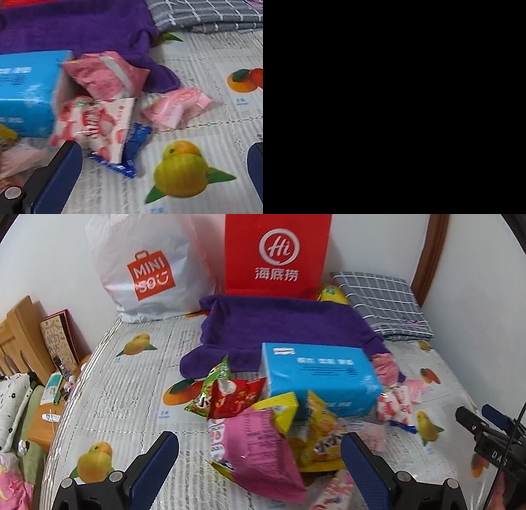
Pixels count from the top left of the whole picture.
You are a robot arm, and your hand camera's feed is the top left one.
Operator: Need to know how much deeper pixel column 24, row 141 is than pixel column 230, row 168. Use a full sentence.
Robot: Seen from the camera, pixel column 24, row 141 lies further off than pixel column 230, row 168 by about 1.6 inches.
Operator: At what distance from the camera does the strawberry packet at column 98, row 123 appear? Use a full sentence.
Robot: Seen from the camera, the strawberry packet at column 98, row 123 lies at a depth of 8.9 inches.
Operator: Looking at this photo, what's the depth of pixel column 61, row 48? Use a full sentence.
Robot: The distance from the camera to pixel column 61, row 48 is 14.7 inches.
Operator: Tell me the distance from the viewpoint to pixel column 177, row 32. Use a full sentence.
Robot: The picture puts pixel column 177, row 32 at a depth of 15.0 inches.
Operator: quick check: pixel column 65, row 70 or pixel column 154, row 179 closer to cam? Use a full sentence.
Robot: Looking at pixel column 65, row 70 and pixel column 154, row 179, what sits nearer the lens is pixel column 154, row 179.
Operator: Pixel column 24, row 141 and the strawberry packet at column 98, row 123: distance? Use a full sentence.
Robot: In the real scene, pixel column 24, row 141 and the strawberry packet at column 98, row 123 are separated by 3.9 inches, point to point.
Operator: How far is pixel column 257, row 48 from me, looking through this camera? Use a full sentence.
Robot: The distance from the camera to pixel column 257, row 48 is 13.8 inches.
